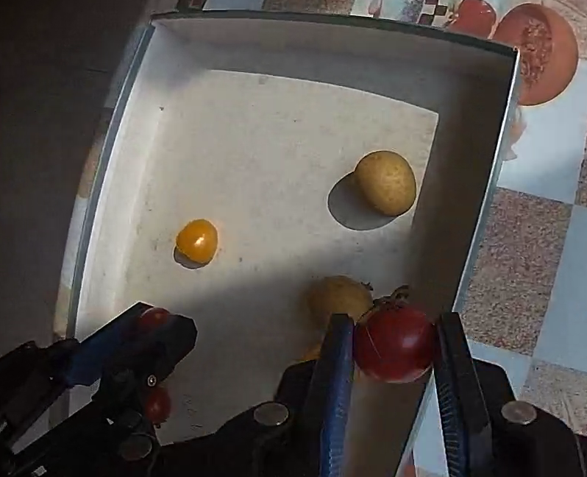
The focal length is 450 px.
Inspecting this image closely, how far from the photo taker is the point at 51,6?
157.0cm

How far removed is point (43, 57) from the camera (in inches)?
60.02

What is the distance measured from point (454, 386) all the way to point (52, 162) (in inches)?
61.98

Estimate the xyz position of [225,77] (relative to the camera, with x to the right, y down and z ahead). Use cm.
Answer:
(-4.2, -9.2, 25.0)

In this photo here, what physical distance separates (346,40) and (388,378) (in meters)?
0.153

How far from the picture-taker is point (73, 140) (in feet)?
4.316

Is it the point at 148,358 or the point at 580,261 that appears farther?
the point at 148,358

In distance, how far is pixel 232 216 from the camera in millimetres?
237

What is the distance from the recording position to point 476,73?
175mm

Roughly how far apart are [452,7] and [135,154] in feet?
0.661

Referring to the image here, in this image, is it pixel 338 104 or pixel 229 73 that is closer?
pixel 338 104

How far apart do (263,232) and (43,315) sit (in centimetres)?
143.4

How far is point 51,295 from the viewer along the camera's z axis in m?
1.326

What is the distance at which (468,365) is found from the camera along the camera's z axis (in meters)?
0.087

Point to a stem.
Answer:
(400, 296)

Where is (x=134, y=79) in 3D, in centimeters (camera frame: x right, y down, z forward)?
(-9.9, -9.2, 24.9)

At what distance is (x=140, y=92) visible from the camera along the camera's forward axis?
0.843ft

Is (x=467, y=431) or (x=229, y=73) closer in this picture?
(x=467, y=431)
